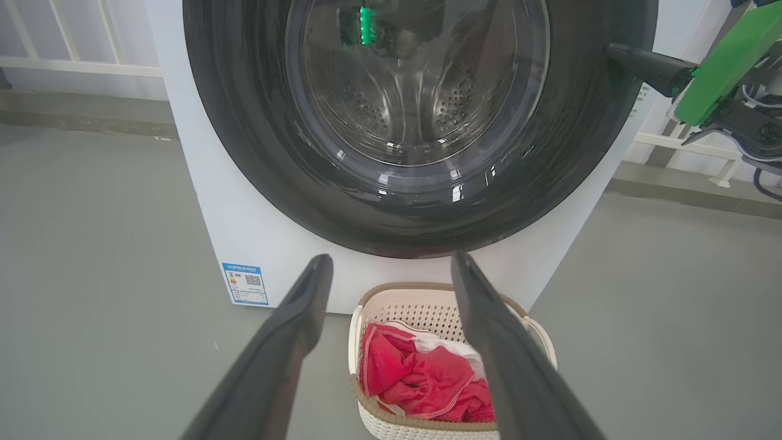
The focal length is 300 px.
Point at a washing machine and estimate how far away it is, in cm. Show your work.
Location: (408, 129)
Edge pixels: (186, 156), (622, 156)
Size in pixels = 622 − 186 = 436 px
Physical size ≈ 59.8 cm
Distance from the camera = focal length × physical size / size in pixels = 300 × 59.8 / 436 = 41.1 cm
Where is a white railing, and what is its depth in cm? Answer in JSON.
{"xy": [112, 69], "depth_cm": 113.8}
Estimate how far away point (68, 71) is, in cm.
115.4
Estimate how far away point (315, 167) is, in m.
0.402
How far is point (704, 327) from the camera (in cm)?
73.8
